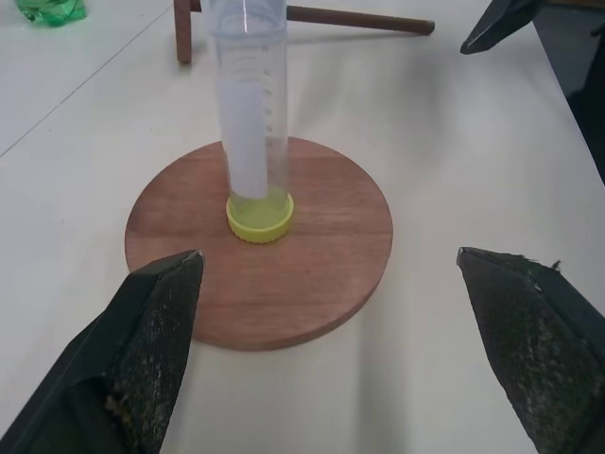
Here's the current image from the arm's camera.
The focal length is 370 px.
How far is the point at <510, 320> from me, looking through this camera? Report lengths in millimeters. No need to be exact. 77 mm
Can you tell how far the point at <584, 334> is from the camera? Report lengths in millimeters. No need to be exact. 59 mm
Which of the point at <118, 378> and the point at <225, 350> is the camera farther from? the point at <225, 350>
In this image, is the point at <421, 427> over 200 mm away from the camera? no
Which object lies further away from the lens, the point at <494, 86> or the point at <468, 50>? the point at <494, 86>
